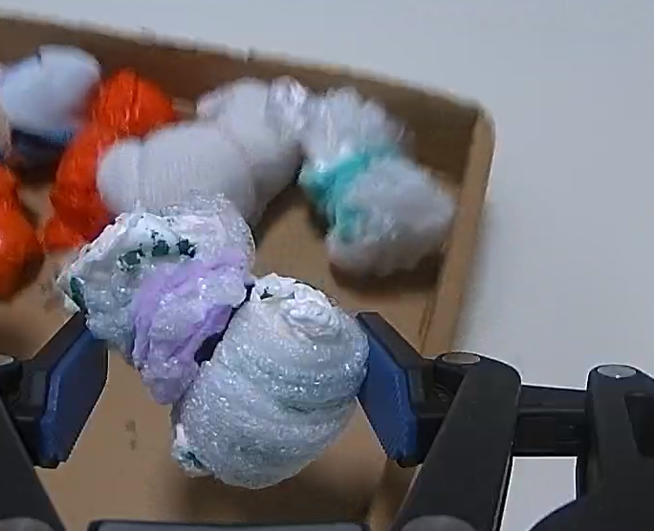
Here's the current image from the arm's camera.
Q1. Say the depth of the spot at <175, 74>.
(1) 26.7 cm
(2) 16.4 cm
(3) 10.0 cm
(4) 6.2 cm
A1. (1)

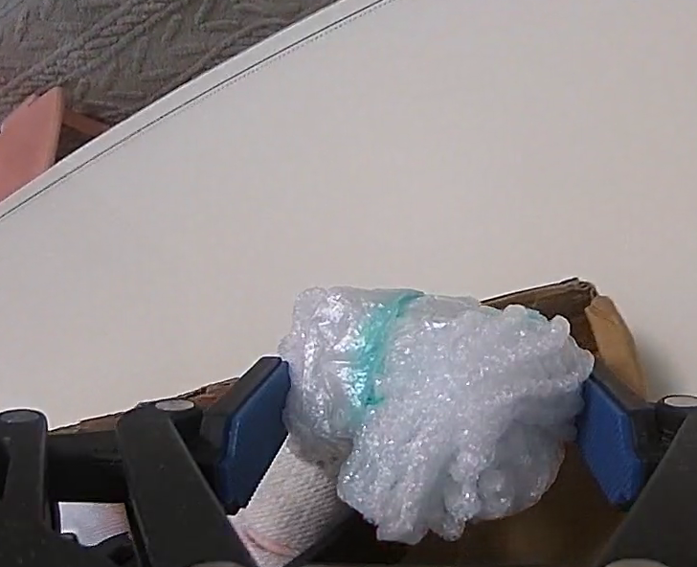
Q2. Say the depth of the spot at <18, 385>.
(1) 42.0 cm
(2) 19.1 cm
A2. (1)

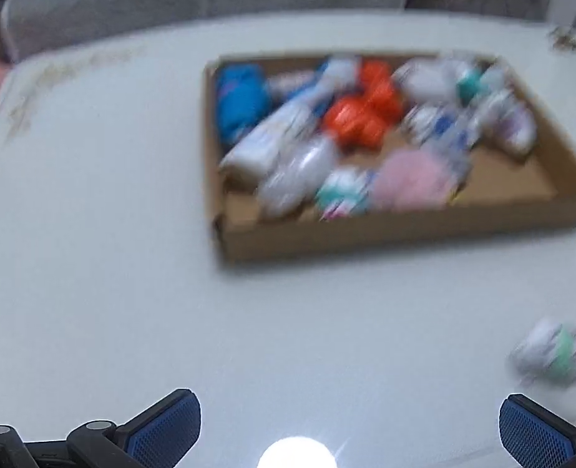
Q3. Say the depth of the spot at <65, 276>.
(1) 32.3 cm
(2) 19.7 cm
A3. (1)

